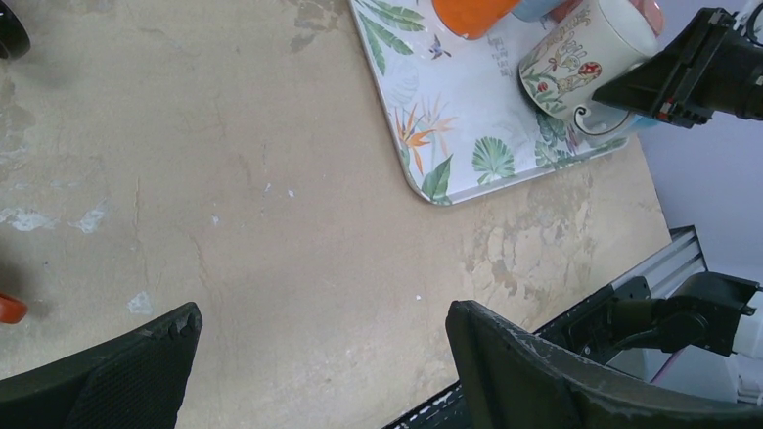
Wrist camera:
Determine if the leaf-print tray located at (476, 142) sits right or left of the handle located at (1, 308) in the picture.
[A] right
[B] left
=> A
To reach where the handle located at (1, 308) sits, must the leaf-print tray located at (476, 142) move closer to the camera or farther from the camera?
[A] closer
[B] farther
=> A
